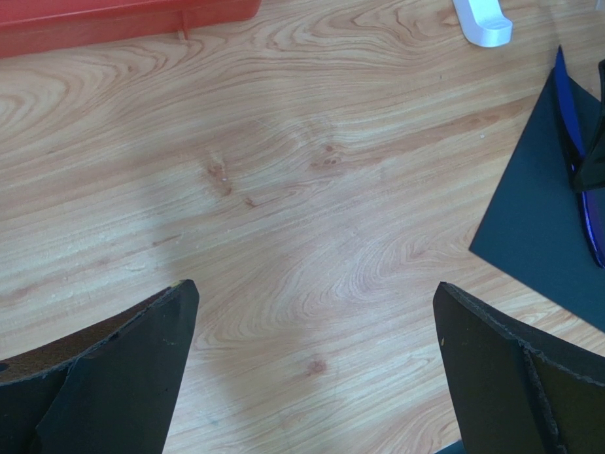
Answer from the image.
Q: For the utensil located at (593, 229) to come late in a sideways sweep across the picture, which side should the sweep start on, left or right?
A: left
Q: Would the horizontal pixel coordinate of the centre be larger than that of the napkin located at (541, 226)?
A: no
